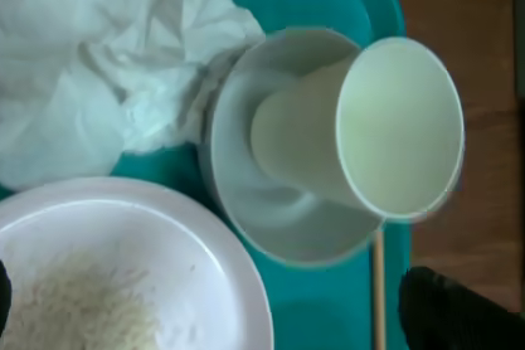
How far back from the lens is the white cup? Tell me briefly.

The camera sees the white cup at a depth of 0.19 metres.

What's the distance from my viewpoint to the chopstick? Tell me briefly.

From the lens, the chopstick is about 0.28 metres away.

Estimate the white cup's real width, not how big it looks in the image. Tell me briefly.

The width across the white cup works out to 0.09 metres.

